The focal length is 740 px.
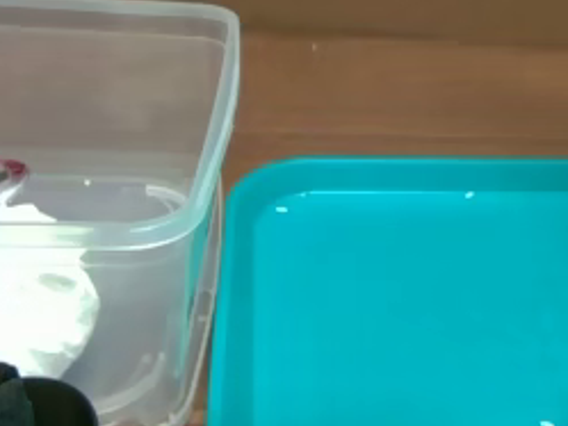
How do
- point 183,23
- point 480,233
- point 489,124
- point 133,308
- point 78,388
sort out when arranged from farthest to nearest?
point 489,124
point 480,233
point 183,23
point 78,388
point 133,308

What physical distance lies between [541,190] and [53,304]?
28.3 cm

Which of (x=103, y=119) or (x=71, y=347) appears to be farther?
(x=103, y=119)

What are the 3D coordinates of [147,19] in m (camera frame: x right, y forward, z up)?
(-0.064, 0.358, 0.093)

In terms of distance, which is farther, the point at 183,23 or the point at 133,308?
the point at 183,23

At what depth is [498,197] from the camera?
0.42m

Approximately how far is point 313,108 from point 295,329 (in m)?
0.21

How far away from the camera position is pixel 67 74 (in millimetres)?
380

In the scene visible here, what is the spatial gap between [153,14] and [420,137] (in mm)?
198

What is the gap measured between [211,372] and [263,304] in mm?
46

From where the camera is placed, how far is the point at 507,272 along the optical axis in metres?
0.37

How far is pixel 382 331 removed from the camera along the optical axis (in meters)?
0.33

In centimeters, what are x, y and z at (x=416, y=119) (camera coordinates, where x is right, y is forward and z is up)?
(9.1, 49.6, 6.4)

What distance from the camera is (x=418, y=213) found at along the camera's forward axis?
0.40m

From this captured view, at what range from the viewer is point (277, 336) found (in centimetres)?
33.1

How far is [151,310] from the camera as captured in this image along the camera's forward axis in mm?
251

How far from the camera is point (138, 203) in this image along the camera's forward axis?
0.40 metres

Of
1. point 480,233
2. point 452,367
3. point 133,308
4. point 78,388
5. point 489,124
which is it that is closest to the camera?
point 133,308

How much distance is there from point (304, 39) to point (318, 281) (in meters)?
0.29

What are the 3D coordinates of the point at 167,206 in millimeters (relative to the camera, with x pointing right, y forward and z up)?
(-58, 395, 4)

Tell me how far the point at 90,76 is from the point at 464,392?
23.4 centimetres

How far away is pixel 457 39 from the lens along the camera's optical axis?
605 mm

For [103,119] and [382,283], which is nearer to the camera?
[382,283]
